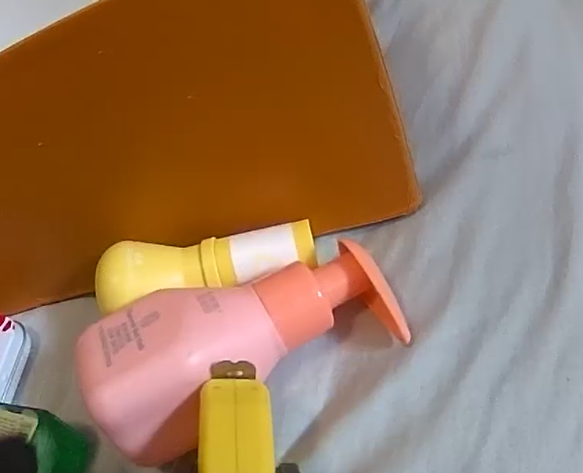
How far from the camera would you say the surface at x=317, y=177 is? about 19.7 cm
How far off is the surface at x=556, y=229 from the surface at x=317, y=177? about 8.6 cm
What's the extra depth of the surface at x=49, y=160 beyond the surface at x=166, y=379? about 3.3 cm
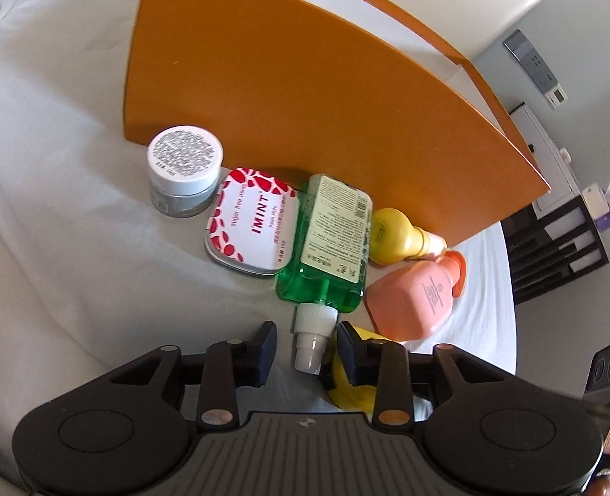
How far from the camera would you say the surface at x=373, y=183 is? about 19.3 cm
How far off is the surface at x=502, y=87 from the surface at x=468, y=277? about 88.1 cm
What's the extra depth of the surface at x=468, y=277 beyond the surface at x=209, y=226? about 11.9 cm
